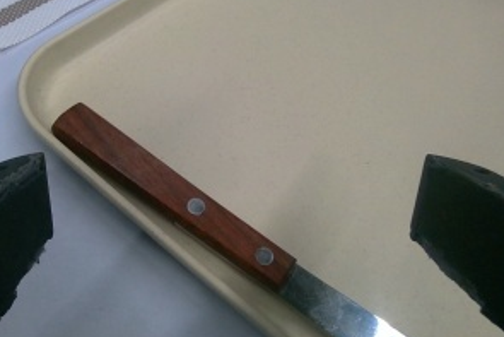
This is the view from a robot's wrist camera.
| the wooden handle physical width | 1.4 centimetres. |
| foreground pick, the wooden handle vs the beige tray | The wooden handle. |
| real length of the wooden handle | 9.8 centimetres. |
